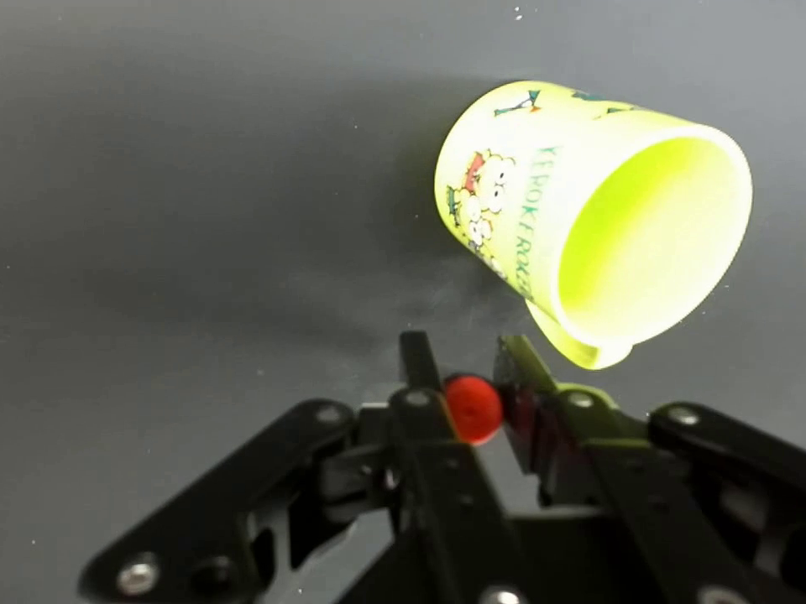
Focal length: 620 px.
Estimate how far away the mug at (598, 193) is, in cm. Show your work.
Real size ≈ 12.5 cm
Edges: (502, 87), (698, 304)
Size in pixels = √((698 − 502)² + (304 − 87)²) = 292 px
Distance from the camera = focal length × real size ÷ size in pixels = 620 × 12.5 ÷ 292 = 26.5 cm
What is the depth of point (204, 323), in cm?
29.4
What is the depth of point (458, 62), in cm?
27.4
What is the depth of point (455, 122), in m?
0.287
